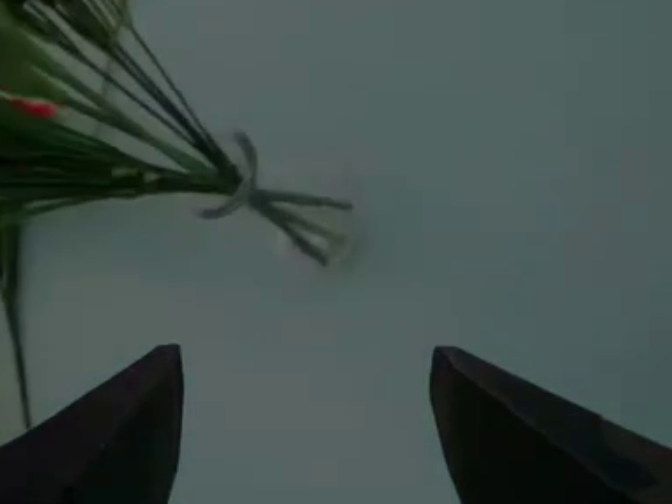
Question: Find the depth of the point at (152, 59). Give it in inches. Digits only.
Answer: 17.5

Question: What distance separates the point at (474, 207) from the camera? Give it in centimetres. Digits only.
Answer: 31.3

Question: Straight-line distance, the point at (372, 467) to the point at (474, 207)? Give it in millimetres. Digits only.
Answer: 147

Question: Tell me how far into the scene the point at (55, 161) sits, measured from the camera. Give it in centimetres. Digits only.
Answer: 18.9

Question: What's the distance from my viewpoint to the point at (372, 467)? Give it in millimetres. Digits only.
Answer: 309

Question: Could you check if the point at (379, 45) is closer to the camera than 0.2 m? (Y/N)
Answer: N

